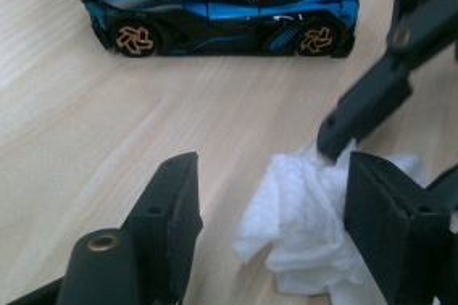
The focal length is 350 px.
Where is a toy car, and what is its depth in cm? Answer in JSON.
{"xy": [178, 8], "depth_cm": 15.7}
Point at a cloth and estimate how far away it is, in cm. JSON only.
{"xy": [294, 212], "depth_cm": 9.1}
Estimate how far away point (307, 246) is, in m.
0.091
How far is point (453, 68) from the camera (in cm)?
20.0
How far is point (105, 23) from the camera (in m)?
0.154
